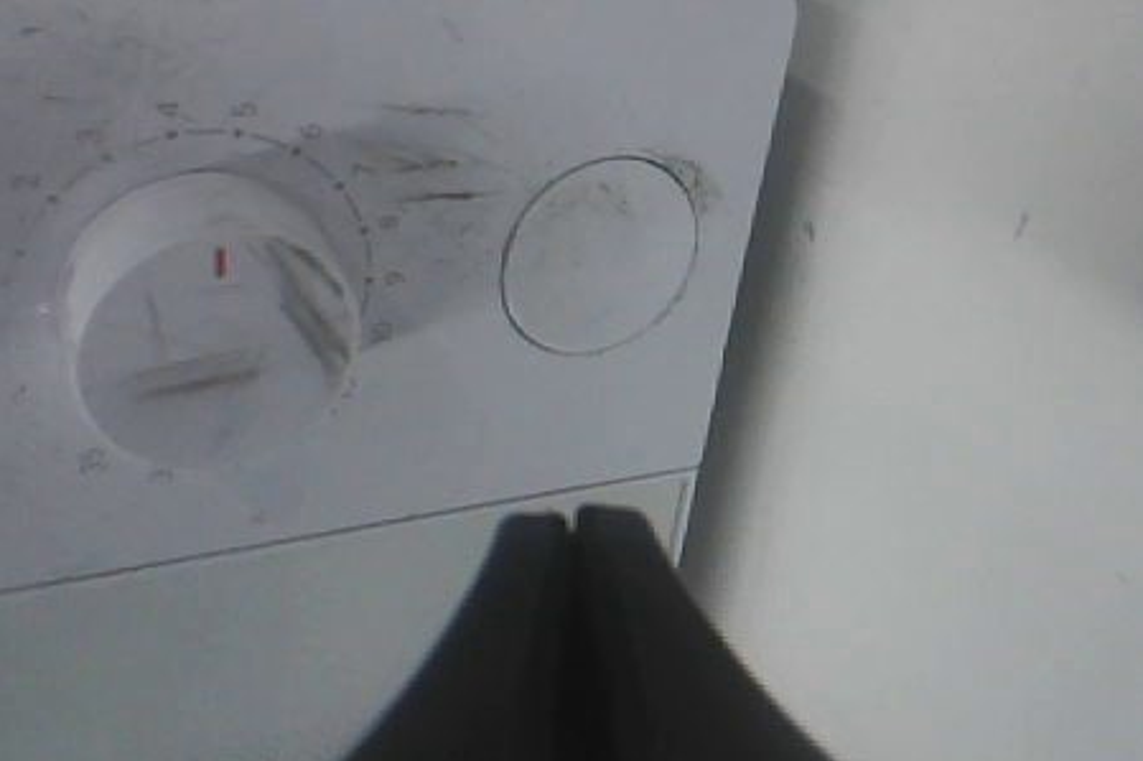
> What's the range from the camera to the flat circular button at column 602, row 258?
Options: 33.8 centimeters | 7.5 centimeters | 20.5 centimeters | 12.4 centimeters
20.5 centimeters
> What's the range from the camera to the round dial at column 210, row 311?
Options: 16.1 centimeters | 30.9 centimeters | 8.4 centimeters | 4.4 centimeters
16.1 centimeters
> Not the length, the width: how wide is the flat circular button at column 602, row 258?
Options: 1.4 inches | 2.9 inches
1.4 inches
